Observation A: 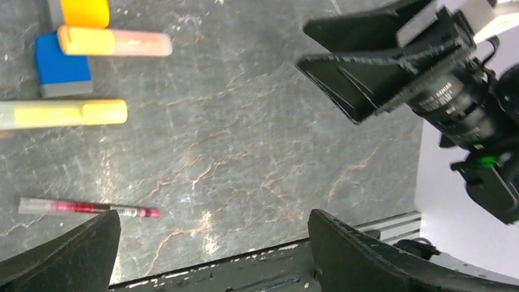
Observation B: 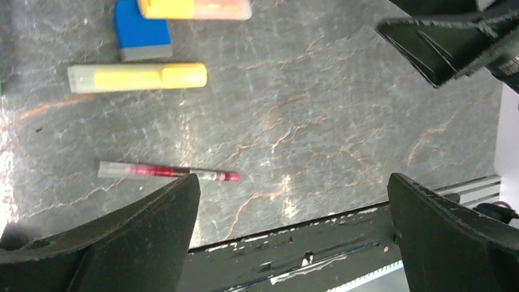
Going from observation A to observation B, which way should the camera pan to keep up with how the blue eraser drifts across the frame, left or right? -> Right.
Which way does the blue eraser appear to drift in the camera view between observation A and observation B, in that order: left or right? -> Right.
